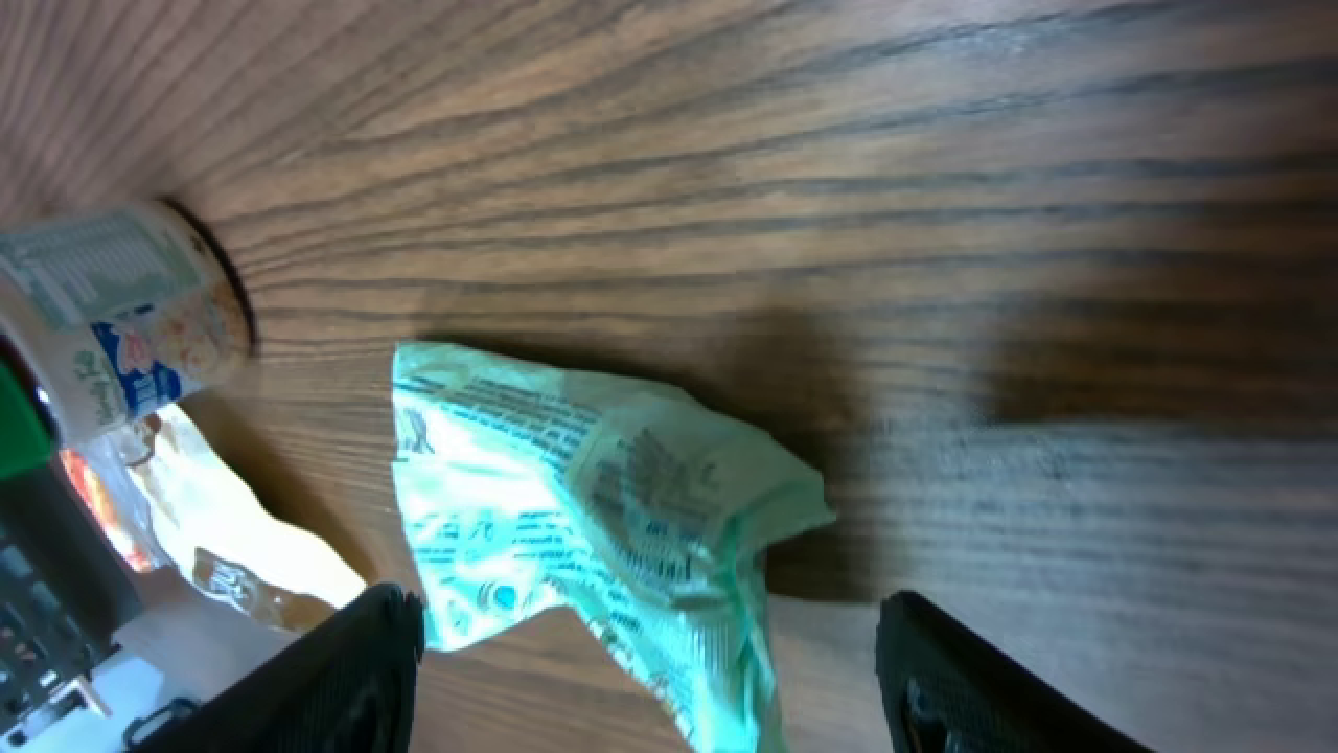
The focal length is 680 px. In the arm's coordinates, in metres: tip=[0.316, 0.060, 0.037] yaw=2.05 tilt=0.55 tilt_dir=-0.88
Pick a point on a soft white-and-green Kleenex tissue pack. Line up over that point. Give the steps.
Soft white-and-green Kleenex tissue pack: at (601, 500)
Going straight down, the gripper lands at: (706, 561)
Error right in the picture ≈ -0.021 m
Error up in the picture ≈ 0.001 m
Picture right, in the arm's axes = (cos(yaw), sin(yaw)) = (cos(2.05), sin(2.05)) = (-0.461, 0.887)
Picture up, in the arm's axes = (-sin(yaw), cos(yaw)) = (-0.887, -0.461)
Move = error right · picture right + error up · picture up = -0.021 · (-0.461, 0.887) + 0.001 · (-0.887, -0.461) = (0.009, -0.019) m
Goal = tip + move = (0.316, 0.060) + (0.009, -0.019) = (0.325, 0.041) m
Length of the move = √(0.009² + (-0.019)²) = 0.021 m
Already lined up (within 0.02 m)? 0.021 ≥ 0.02, so no
